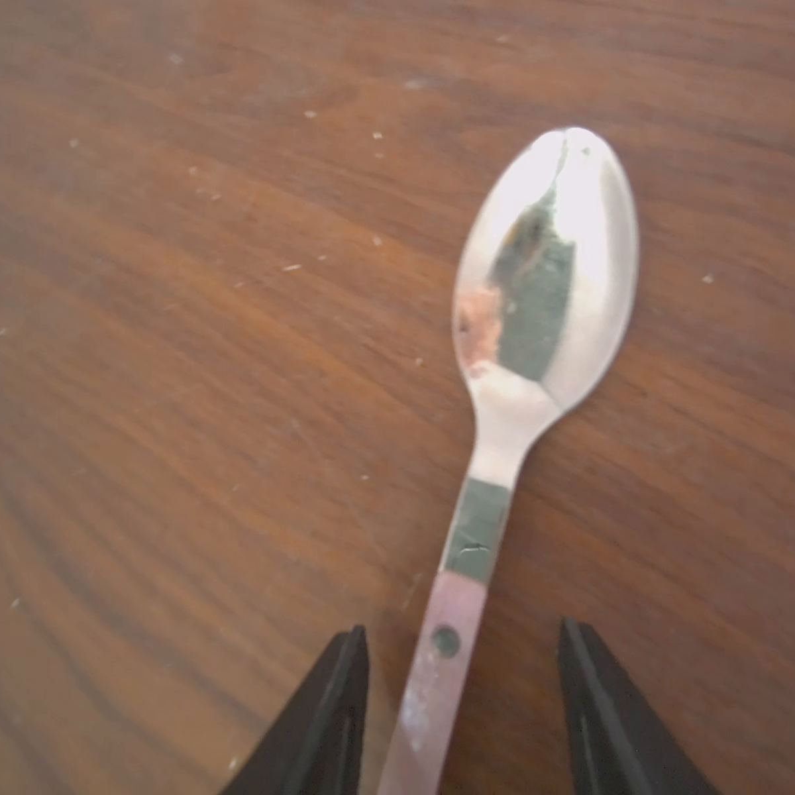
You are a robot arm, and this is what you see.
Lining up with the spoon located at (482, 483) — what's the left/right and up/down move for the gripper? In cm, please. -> right 0.8 and up 2.8
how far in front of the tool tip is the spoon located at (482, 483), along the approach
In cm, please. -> 1.9
